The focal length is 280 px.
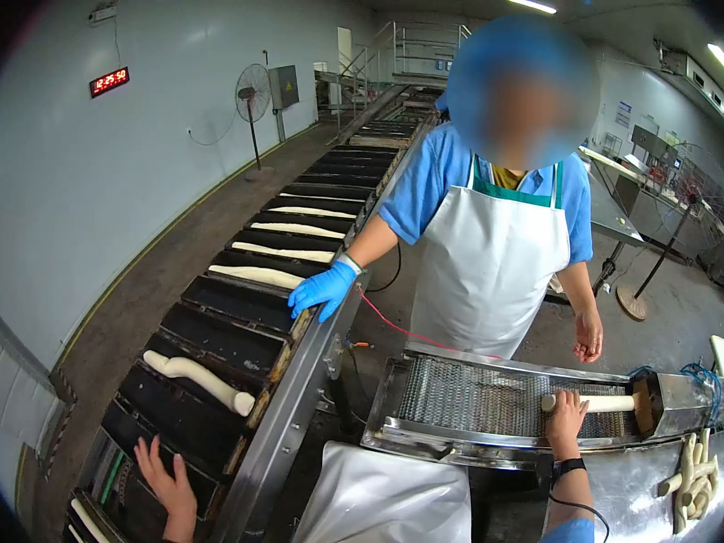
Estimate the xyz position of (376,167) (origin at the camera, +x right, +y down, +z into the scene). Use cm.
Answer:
(6.7, -51.1, 129.9)

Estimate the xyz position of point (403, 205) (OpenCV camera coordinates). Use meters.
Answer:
(0.094, -0.153, 0.624)

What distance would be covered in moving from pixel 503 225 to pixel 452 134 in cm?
21.5

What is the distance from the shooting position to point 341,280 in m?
0.623

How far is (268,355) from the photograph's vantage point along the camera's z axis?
0.601 m

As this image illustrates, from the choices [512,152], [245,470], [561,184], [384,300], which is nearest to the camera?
[245,470]

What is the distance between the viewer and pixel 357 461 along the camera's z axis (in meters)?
0.560

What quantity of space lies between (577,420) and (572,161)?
57.1 cm

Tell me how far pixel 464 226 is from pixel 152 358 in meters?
0.795

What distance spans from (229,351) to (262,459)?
272 mm

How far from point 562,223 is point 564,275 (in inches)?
6.46

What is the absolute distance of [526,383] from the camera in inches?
21.80

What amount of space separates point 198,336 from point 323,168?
0.910m

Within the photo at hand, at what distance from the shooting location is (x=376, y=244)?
0.642m

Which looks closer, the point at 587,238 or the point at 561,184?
the point at 561,184

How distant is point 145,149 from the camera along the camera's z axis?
209.8cm

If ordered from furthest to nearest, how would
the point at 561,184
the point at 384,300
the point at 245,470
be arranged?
1. the point at 384,300
2. the point at 561,184
3. the point at 245,470

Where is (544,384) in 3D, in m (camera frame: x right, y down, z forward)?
(0.454, 0.278, 0.540)

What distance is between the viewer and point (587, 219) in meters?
0.488

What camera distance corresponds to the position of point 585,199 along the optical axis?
0.459 metres

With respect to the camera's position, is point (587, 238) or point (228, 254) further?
point (228, 254)

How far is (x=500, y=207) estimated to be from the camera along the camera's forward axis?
19.44 inches

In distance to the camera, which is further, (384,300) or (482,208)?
(384,300)
